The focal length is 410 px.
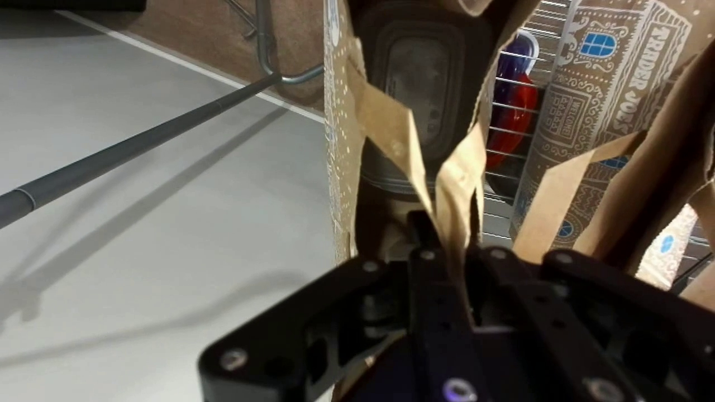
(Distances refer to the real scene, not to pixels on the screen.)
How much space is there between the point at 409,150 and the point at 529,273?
0.055m

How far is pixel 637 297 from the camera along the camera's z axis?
10.6 centimetres

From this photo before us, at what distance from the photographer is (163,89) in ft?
4.057

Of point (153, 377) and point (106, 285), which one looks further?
point (106, 285)

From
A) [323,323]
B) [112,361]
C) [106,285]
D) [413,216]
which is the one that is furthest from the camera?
[106,285]

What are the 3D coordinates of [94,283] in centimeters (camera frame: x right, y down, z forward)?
(-35.5, 10.9, 54.8)

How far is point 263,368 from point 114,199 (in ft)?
2.448

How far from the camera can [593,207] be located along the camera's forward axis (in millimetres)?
447

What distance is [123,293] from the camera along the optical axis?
551 mm

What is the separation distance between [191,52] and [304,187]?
90.4 cm

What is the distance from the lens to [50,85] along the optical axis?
0.986 meters

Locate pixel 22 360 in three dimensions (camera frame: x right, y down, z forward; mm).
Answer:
(-358, 168, 434)

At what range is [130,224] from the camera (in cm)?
67.2

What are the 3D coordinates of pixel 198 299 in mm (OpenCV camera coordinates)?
(-233, 140, 588)

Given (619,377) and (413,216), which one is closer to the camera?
(619,377)

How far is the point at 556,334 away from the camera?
0.085 meters

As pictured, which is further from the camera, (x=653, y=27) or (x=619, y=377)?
(x=653, y=27)

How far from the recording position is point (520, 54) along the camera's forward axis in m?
0.649

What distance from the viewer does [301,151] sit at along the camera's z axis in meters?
1.208

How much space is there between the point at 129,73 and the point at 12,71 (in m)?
0.305

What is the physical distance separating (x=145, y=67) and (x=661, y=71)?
55.72 inches

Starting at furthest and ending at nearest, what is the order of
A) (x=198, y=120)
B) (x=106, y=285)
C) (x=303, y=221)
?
(x=303, y=221) → (x=198, y=120) → (x=106, y=285)

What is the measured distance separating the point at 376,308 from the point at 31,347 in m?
0.505
